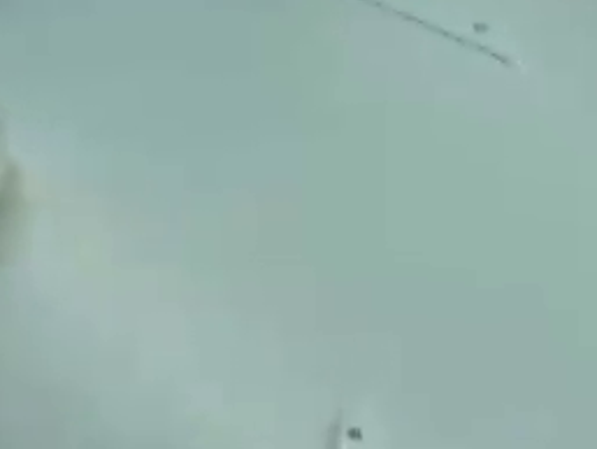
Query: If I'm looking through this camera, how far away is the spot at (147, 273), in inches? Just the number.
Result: 6.6
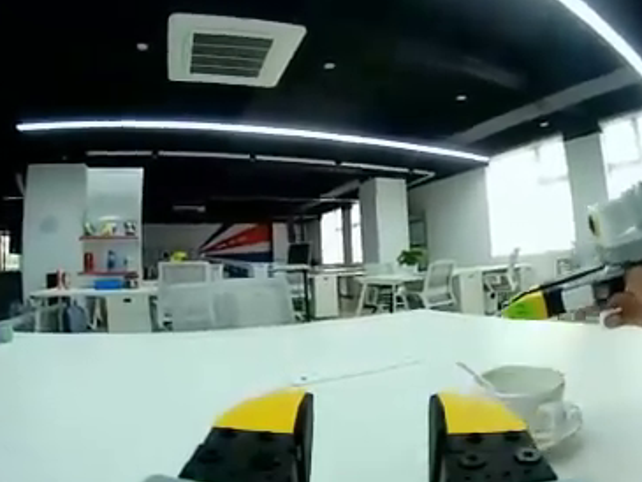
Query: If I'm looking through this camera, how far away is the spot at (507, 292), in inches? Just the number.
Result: 171.9
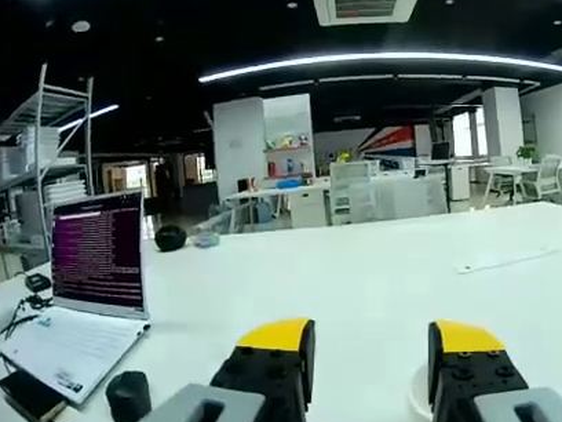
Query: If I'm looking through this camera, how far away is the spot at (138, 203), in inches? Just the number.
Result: 20.9
